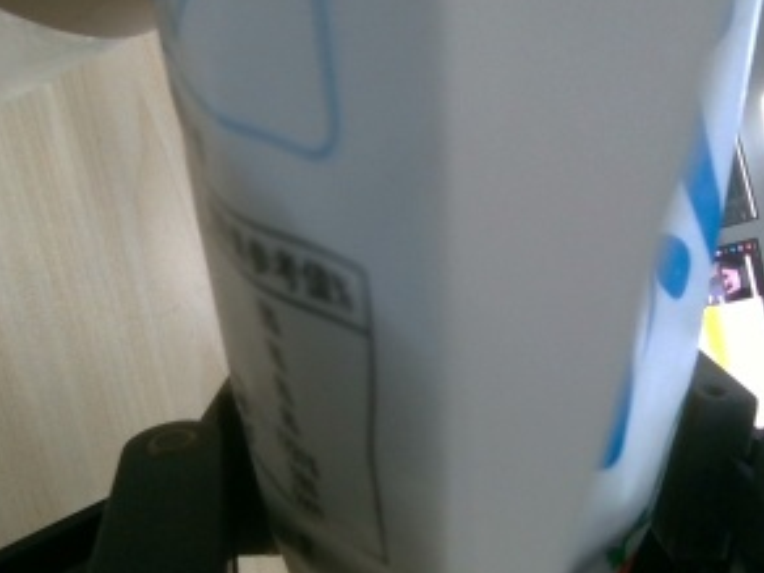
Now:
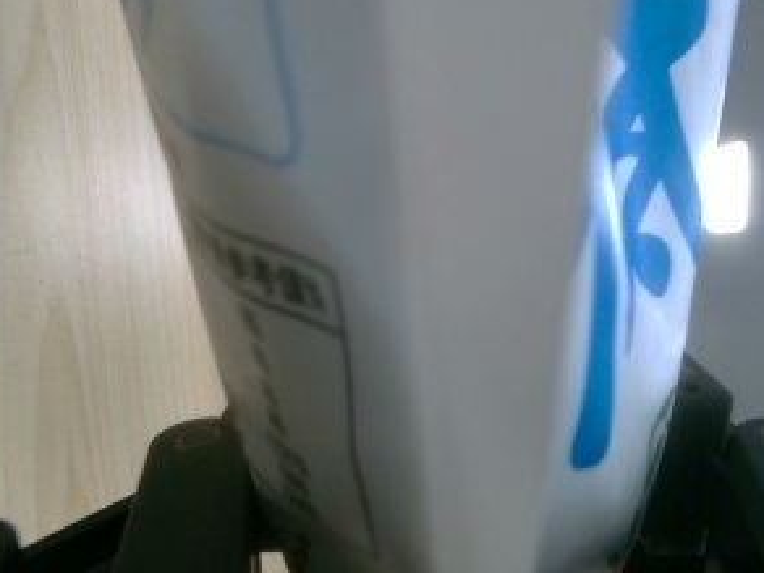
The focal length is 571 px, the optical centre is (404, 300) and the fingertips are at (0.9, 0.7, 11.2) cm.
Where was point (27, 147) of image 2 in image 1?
[156, 219]
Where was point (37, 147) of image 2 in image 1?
[164, 217]
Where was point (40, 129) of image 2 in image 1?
[163, 202]
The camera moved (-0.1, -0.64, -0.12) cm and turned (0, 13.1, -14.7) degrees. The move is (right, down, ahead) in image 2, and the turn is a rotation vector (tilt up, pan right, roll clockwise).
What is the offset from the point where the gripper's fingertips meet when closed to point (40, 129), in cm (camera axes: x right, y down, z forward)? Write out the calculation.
Match in image 1: (163, 202)
Lens distortion: small
Corrected for the turn = (163, 202) rotated by (0, -13.1, 14.7) degrees = (31, 106)
Parallax in y = 106 - 129 = -23 px
Pixels from centre = 106 - 300 = -194 px
Depth = (focal length · move down - pixels from centre · move ahead) / parallax = (571 · (-0.64) - (-194) · (-0.12)) / (-23) = (-365.44 - 23.28) / (-23) = -388.72 / (-23) = 16.9 cm
Right of the camera = (x - centre x) · depth / focal length = (40 - 404) · 16.9 / 571 = -10.8 cm
Down from the camera = (y - centre y) · depth / focal length = (129 - 300) · 16.9 / 571 = -5.1 cm
From the fingertips = (right, down, depth) - fingertips = (-10.8, -5.1, 16.9) - (0.9, 0.7, 11.2) = (-11.7, -5.8, 5.7) cm
Is that point where the fingertips would close? no
